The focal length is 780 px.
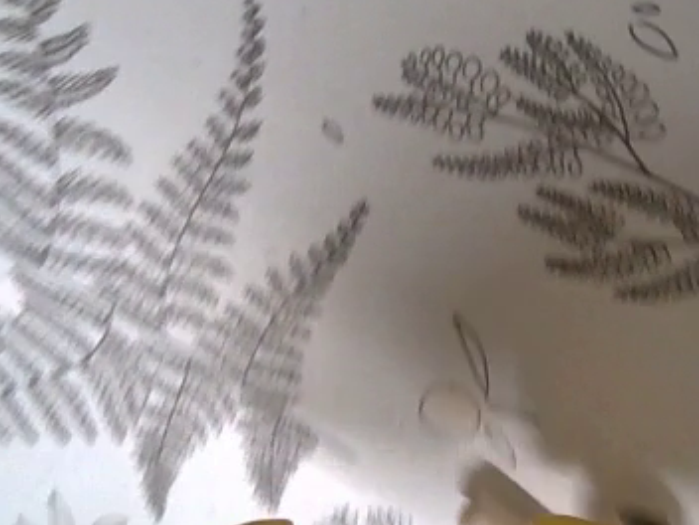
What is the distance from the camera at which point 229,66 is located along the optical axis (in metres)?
0.099

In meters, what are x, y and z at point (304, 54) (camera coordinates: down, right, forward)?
(-0.026, -0.005, 0.096)

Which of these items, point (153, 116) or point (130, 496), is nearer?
point (153, 116)

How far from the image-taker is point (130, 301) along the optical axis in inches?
4.46

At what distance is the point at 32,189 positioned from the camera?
112mm

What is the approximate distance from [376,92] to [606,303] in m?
0.039

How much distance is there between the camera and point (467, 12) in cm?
9.0

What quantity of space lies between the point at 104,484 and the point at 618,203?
8.9 centimetres

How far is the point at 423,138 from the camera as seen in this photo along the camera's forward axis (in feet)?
0.313

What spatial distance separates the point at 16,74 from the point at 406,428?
7.1 cm

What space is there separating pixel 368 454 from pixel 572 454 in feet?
0.094

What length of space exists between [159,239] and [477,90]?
0.048m

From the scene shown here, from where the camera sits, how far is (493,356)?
102 mm

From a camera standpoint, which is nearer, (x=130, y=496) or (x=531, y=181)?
(x=531, y=181)

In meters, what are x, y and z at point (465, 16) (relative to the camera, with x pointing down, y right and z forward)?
(-0.029, 0.014, 0.090)

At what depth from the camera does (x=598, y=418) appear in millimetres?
101

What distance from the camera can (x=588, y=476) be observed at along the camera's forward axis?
0.104m

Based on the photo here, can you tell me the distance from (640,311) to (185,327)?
0.204 ft

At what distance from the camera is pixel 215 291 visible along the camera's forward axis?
0.109 m

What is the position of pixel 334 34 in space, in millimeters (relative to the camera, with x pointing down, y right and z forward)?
(-28, -2, 94)
